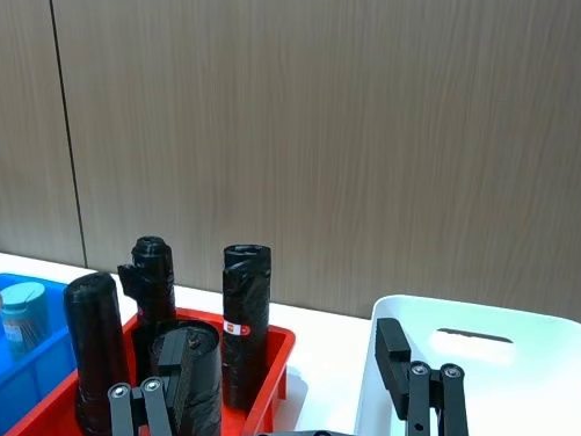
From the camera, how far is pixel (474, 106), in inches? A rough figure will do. 20 inches
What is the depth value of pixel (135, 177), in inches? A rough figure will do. 26 inches
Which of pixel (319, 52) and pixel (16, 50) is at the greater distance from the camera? pixel (16, 50)
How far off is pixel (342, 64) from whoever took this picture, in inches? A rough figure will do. 21 inches
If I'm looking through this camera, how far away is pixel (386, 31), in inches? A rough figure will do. 20 inches
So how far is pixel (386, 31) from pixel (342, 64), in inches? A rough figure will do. 2 inches
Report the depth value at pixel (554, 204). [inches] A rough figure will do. 20 inches
